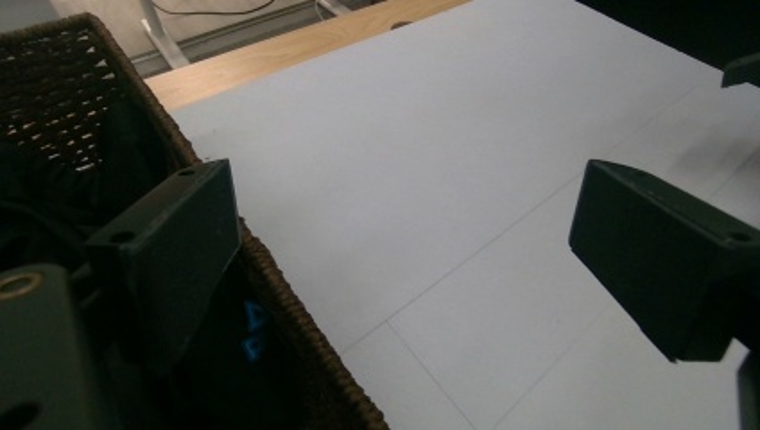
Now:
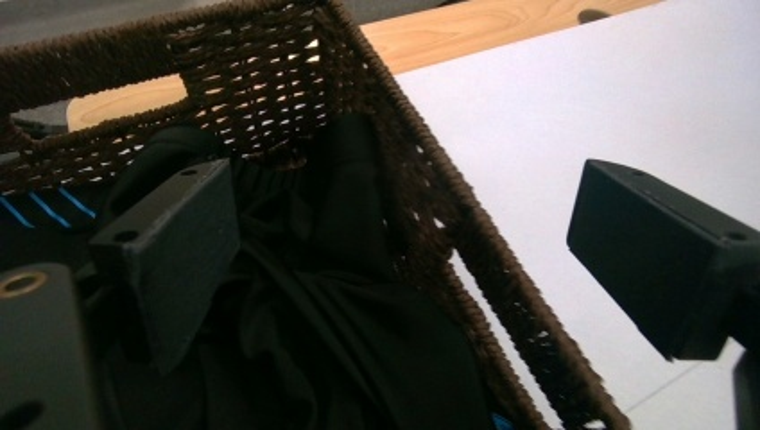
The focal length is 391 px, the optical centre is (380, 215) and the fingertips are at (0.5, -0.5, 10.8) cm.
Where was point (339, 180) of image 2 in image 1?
[111, 150]
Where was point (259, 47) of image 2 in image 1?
[46, 69]
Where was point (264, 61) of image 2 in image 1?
[58, 81]
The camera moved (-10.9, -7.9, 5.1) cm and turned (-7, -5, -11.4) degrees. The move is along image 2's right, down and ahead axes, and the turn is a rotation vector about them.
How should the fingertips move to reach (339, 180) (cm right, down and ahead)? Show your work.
Same point in image 1: (111, 150)
Lens distortion: small
Corrected for the turn = (111, 150) rotated by (7, 5, 11.4) degrees = (172, 56)
Shift in x = 172 - 339 = -167 px
Pixels from centre = 172 - 380 = -208 px
Depth = (focal length · move right - pixels from centre · move ahead) / shift = (391 · (-10.9) - (-208) · 5.1) / (-167) = (-4261.9 - (-1060.8)) / (-167) = -3201.1 / (-167) = 19.2 cm
Right of the camera = (x - centre x) · depth / focal length = (339 - 380) · 19.2 / 391 = -2.0 cm
Down from the camera = (y - centre y) · depth / focal length = (180 - 215) · 19.2 / 391 = -1.7 cm
From the fingertips = (right, down, depth) - fingertips = (-2.0, -1.7, 19.2) - (0.5, -0.5, 10.8) = (-2.5, -1.2, 8.4) cm
Between the fingers? no
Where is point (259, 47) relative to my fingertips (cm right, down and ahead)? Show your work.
Same point in image 1: (46, 69)
Lens distortion: small
Corrected for the turn = (46, 69) rotated by (7, 5, 11.4) degrees = (121, -38)
Shift in x = 121 - 259 = -138 px
Pixels from centre = 121 - 380 = -259 px
Depth = (focal length · move right - pixels from centre · move ahead) / shift = (391 · (-10.9) - (-259) · 5.1) / (-138) = (-4261.9 - (-1320.9)) / (-138) = -2941 / (-138) = 21.3 cm
Right of the camera = (x - centre x) · depth / focal length = (259 - 380) · 21.3 / 391 = -6.6 cm
Down from the camera = (y - centre y) · depth / focal length = (47 - 215) · 21.3 / 391 = -9.2 cm
From the fingertips = (right, down, depth) - fingertips = (-6.6, -9.2, 21.3) - (0.5, -0.5, 10.8) = (-7.1, -8.7, 10.5) cm
Between the fingers? no
